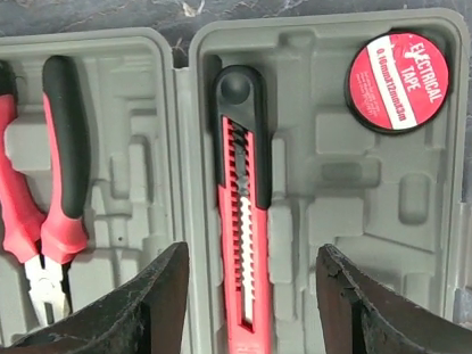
How much more must the gripper move forward for its fingers to be level with the red cutter at <240, 106>? 0.086 m
Would a move to the left bring the gripper in line with the round red tape roll at <397, 85>? nope
Determine if the end effector, advanced 0.06 m along its pointing direction, would still be short of the round red tape roll at <397, 85>. yep
